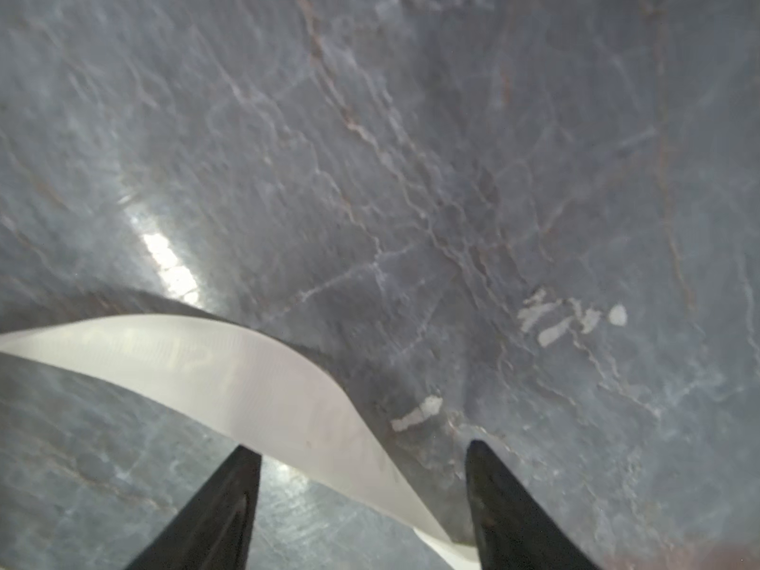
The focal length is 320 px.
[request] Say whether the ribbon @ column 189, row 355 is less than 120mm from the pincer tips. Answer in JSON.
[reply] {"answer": true}
